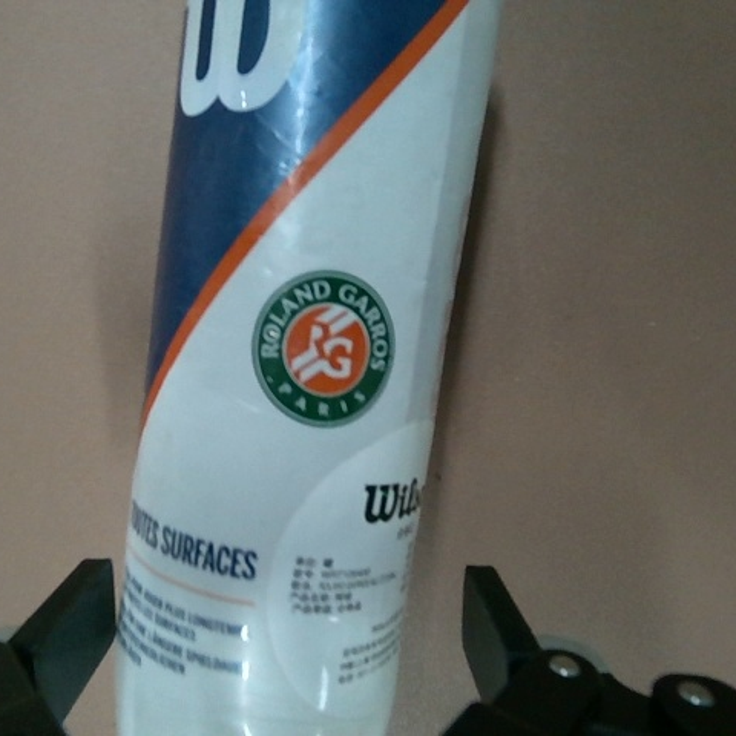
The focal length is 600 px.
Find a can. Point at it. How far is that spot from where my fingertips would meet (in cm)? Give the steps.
Where the fingertips would meet: at (289, 599), depth ≈ 16.4 cm
Can: at (327, 131), depth ≈ 10.4 cm
Ahead = object depth − fingertip depth = 10.4 − 16.4 = -6.0 cm
Right of the fingertips ≈ 1.0 cm
Down from the fingertips ≈ -10.5 cm
Distance = √(ahead² + right² + down²) = √((-6.0)² + 1.0² + (-10.5)²) = 12.1 cm
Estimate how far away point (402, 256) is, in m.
0.11
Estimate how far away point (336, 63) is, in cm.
10.3
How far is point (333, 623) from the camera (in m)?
0.12
